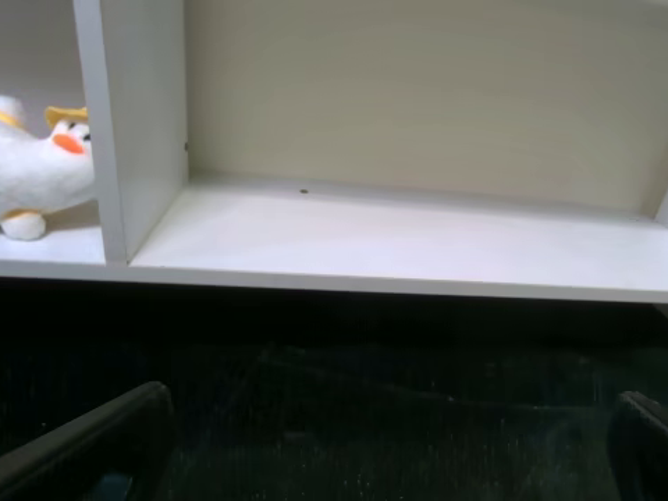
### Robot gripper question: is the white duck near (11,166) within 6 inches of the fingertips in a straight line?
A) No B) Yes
A) No

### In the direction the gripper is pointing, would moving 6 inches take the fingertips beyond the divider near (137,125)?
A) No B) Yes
A) No

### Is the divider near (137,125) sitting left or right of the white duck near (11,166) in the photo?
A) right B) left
A) right

